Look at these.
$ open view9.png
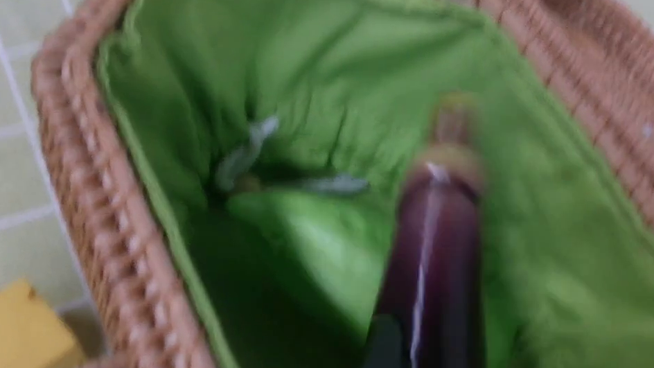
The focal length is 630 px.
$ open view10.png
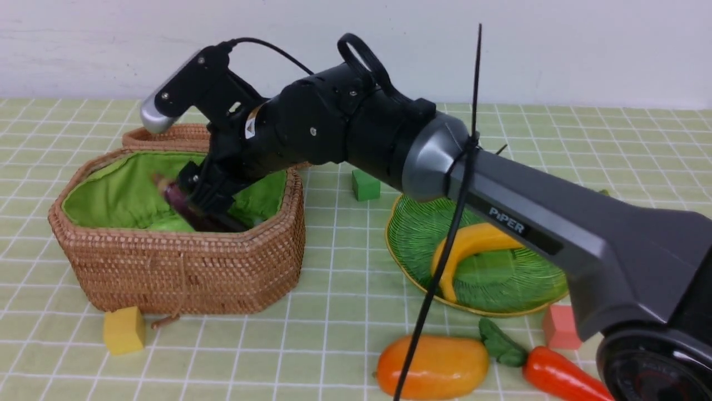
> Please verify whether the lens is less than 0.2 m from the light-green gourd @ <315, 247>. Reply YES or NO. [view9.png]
NO.
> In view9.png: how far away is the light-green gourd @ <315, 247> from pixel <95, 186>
0.095 m.
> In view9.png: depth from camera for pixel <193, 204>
0.263 m.
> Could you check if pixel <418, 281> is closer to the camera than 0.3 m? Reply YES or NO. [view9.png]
YES.
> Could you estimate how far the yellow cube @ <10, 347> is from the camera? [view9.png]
0.224 m.
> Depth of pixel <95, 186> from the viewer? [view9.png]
0.174 m.
